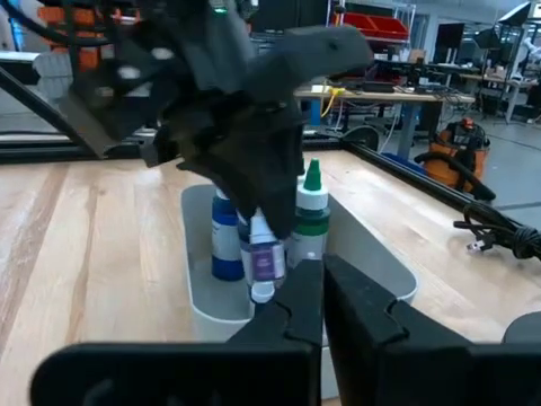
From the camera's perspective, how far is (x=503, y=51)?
447.4 cm

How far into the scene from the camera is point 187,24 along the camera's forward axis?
7.67 inches

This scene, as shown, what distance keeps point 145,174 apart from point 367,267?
0.43m

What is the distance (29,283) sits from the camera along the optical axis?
1.077 ft

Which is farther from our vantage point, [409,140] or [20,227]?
[409,140]

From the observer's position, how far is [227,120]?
202 millimetres

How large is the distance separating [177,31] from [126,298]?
0.22 m

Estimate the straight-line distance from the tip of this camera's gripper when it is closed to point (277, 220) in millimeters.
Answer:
119

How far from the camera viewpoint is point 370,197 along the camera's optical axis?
55.9 cm

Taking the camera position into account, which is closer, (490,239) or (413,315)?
(413,315)

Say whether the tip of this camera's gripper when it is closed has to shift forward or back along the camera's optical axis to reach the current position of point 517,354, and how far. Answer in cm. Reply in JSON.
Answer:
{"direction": "back", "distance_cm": 7.6}

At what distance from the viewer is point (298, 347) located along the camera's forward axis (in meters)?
0.04

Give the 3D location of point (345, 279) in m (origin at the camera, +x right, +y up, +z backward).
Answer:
(0.017, -0.018, -0.084)

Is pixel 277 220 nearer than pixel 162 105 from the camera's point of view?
No

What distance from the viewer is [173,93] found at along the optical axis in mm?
190

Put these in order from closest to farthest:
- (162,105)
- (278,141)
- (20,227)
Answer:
(162,105) < (278,141) < (20,227)

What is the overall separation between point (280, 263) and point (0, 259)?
28.7cm

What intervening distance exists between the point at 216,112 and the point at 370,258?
153mm

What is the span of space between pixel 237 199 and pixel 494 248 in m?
0.36

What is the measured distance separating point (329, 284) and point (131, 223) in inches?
15.55

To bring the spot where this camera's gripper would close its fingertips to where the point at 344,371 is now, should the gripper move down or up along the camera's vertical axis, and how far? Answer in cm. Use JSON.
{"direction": "down", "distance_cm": 1.8}

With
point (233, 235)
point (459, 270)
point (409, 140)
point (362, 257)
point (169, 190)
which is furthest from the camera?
point (409, 140)

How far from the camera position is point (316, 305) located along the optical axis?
0.07m

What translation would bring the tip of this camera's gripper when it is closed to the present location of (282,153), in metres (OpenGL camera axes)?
(-0.008, 0.049, -0.114)

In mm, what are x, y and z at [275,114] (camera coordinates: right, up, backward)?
(3, 48, -198)

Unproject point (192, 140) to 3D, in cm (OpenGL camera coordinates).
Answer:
(-4.7, 3.8, -22.2)

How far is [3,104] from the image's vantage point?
3741 mm
